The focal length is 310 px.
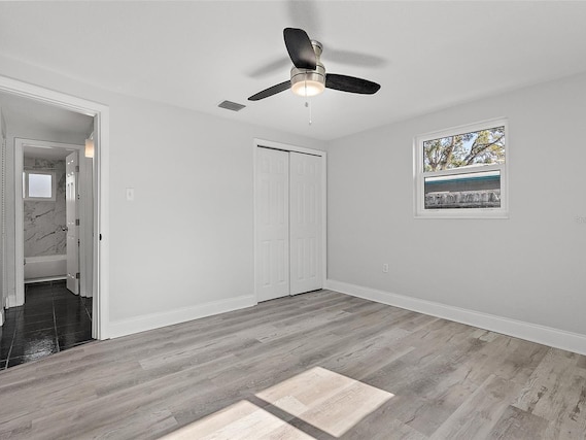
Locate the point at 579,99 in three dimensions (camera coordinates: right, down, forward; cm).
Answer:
(247, -104, 278)

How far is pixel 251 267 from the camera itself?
4119mm

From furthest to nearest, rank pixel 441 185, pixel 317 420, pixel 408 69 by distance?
pixel 441 185, pixel 408 69, pixel 317 420

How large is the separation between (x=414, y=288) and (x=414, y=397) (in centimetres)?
205

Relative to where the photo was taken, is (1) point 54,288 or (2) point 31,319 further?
(1) point 54,288

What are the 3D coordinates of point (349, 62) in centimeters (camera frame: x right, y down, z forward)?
(45, -127, 251)

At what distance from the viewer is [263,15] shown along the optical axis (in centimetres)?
191

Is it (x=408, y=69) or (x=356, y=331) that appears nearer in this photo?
(x=408, y=69)

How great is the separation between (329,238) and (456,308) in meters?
2.08

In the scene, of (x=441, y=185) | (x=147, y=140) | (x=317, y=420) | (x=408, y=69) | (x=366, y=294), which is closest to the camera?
(x=317, y=420)

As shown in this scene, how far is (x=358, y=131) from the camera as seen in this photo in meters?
4.52

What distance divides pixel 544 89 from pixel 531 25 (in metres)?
1.19

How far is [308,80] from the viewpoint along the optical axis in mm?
2079

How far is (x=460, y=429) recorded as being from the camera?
1777 millimetres

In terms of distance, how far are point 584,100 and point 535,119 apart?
0.35 metres

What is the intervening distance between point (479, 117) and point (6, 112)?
5.31m

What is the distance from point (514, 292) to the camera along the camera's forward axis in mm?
3156

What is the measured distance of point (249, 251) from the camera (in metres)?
4.09

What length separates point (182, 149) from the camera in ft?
11.4

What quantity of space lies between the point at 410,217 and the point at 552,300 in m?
1.58

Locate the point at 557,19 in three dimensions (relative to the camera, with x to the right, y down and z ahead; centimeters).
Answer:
(165, -125, 200)

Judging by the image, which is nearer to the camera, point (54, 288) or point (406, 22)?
point (406, 22)

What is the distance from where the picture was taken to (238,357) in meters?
2.61
